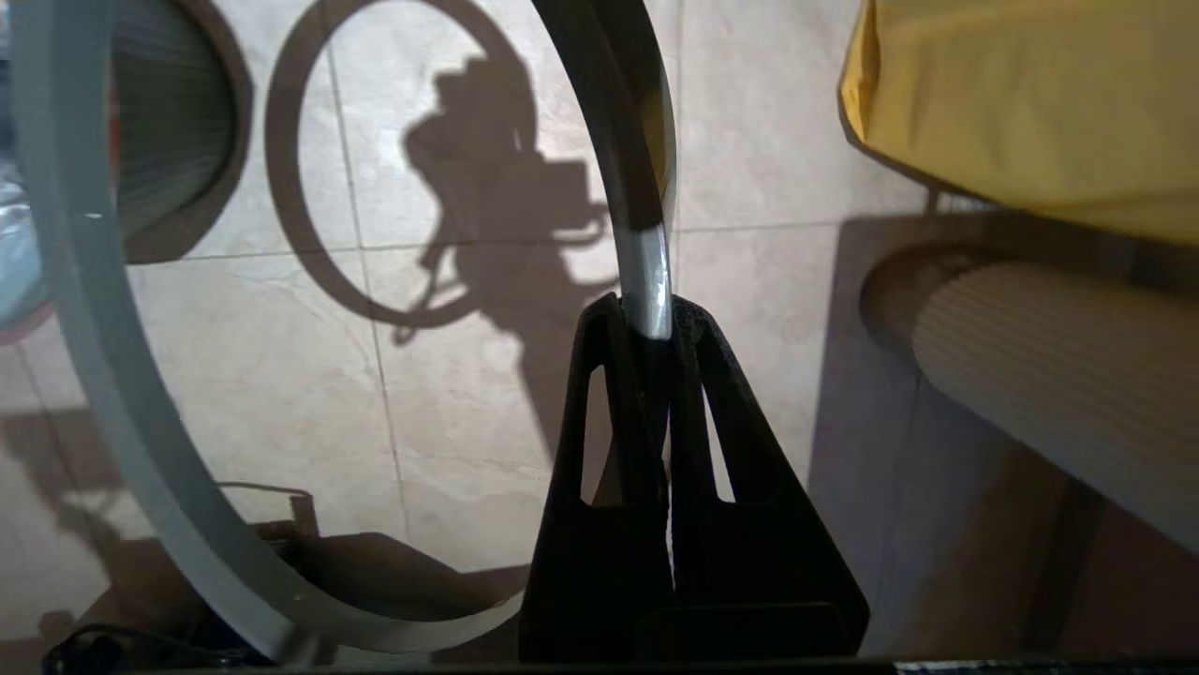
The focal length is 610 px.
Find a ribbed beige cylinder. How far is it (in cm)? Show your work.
Pixel: (1048, 375)
Edge pixels: (1044, 456), (1147, 293)
Apparent size = √((1147 - 1044)² + (456 - 293)²) = 193 px
Physical size ≈ 14.3 cm
Distance = focal length · physical size / apparent size = 610 · 14.3 / 193 = 45.2 cm
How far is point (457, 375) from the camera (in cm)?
62.4
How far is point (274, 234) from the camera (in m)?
0.548
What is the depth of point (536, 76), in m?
0.538
